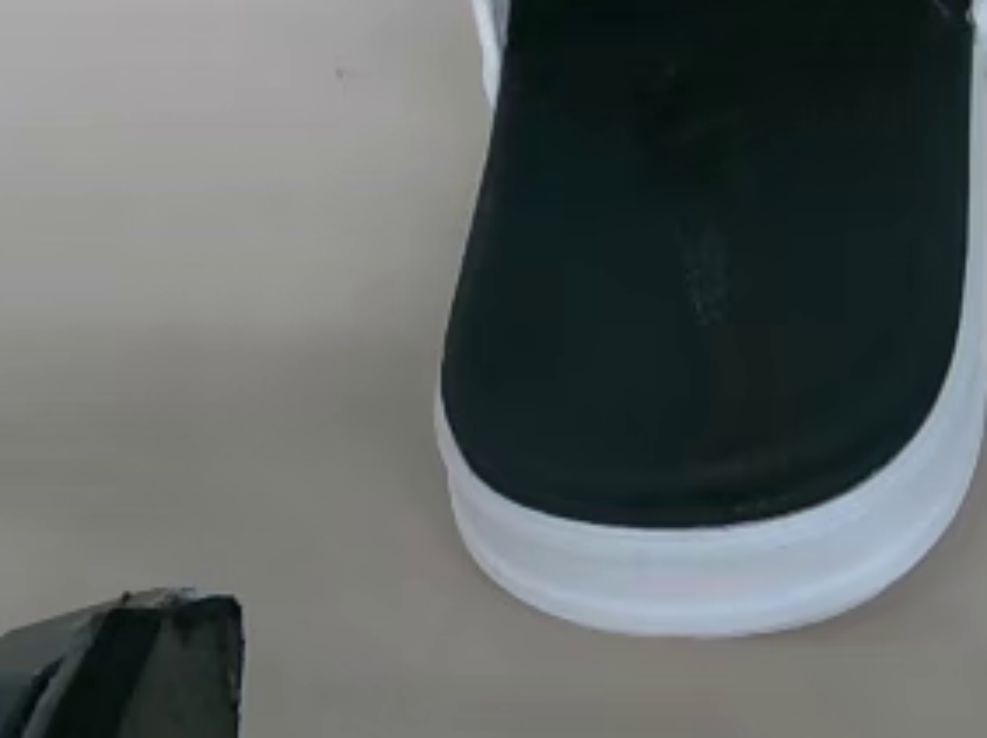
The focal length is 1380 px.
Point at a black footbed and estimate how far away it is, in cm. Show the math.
Pixel: (708, 299)
Endpoints: (489, 163), (969, 222)
Span in the image = √((969 − 489)² + (222 − 163)²) = 484 px
True span ≈ 7.4 cm
Distance from the camera = focal length × true span ÷ span in the image = 1380 × 7.4 ÷ 484 = 21.1 cm
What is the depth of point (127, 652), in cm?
7.7
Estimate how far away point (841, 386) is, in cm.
18.1
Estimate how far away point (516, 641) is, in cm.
19.2
